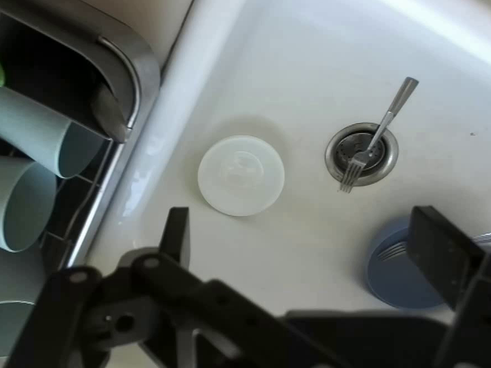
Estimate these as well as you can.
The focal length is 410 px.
How far would I have to move to get from the bowl at pixel (401,278) to the fork at pixel (379,133) in a straight line?

Around 0.258 m, point to point.

What's the actual width across the white round dish?

That'd be about 0.139 m.

